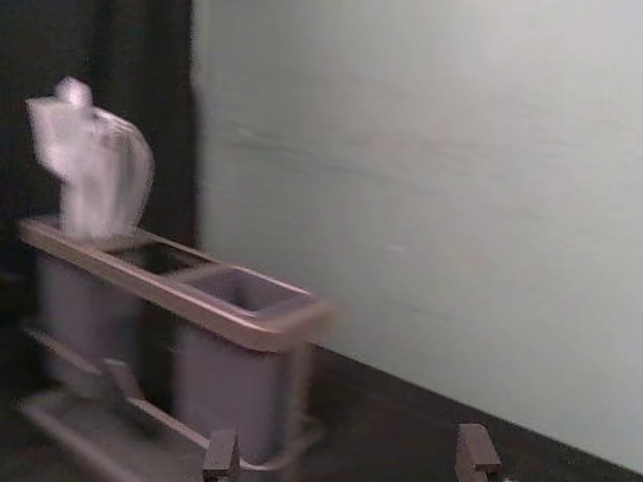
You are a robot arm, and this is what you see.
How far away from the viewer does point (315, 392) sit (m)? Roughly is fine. ~0.52 meters.
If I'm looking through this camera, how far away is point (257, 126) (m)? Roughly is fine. ~0.98 meters.
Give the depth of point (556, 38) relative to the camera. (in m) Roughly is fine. ~0.69 meters.
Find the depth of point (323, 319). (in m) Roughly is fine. ~0.30 meters.
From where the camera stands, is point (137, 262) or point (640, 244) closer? Point (137, 262).
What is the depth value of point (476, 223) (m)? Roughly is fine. ~0.80 meters.
